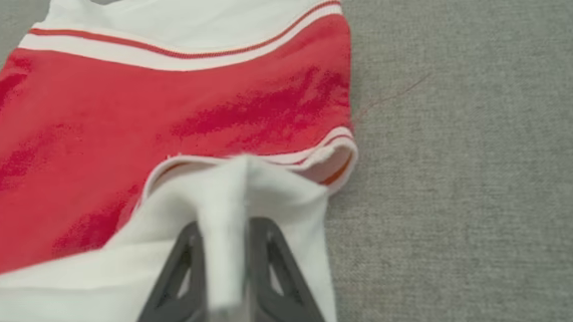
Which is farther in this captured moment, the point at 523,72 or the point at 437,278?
the point at 523,72

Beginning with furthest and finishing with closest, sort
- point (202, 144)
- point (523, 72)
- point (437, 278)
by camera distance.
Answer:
point (523, 72)
point (202, 144)
point (437, 278)

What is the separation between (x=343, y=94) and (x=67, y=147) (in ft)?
0.35

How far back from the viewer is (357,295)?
5.54 inches

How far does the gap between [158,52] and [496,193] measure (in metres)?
0.14

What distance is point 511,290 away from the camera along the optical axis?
0.14 m

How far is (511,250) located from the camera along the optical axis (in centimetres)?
14.6

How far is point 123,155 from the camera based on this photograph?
6.98 inches

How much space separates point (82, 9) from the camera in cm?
25.1

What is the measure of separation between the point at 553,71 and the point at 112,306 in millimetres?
171

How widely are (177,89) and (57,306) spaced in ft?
0.34

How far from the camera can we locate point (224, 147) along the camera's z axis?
16.9cm

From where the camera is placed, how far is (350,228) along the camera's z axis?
0.16 metres

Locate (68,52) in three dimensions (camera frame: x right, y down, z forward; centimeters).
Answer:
(-9.9, -5.0, 21.9)

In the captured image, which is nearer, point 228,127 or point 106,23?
point 228,127

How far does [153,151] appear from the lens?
173 millimetres

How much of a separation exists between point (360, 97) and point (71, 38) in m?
0.14

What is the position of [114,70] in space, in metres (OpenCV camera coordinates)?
(-0.074, -0.039, 0.209)

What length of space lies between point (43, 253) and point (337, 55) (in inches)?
4.71

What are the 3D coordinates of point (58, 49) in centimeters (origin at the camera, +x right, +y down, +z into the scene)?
(-10.6, -5.3, 22.2)

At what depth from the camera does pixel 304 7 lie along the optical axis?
0.704 ft

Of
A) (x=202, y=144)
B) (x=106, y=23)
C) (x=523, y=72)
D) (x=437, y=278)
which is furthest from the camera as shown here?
(x=106, y=23)

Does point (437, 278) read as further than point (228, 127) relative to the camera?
No
